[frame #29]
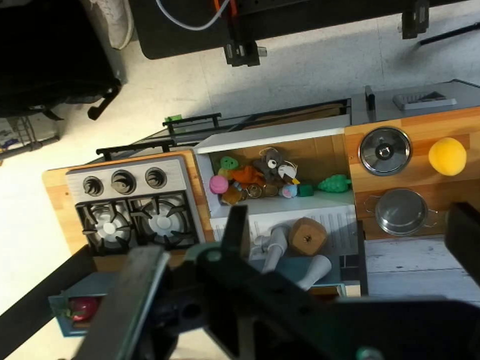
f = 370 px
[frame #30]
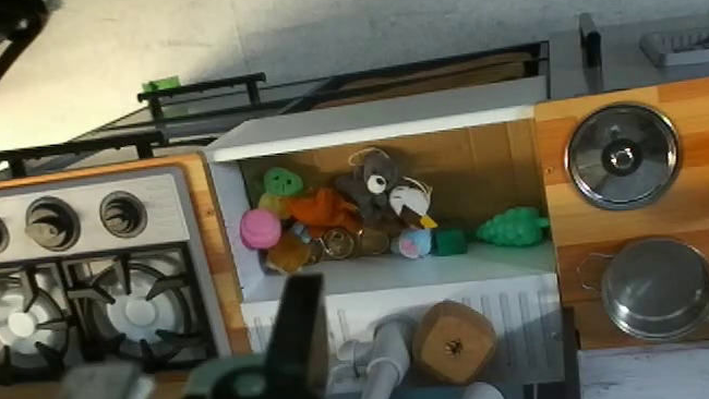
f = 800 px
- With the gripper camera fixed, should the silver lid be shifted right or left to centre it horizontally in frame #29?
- Left
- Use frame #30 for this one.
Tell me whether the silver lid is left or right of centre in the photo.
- Right
